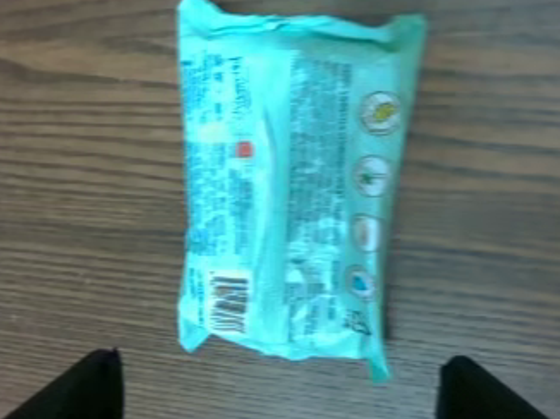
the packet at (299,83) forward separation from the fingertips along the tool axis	9.3 centimeters
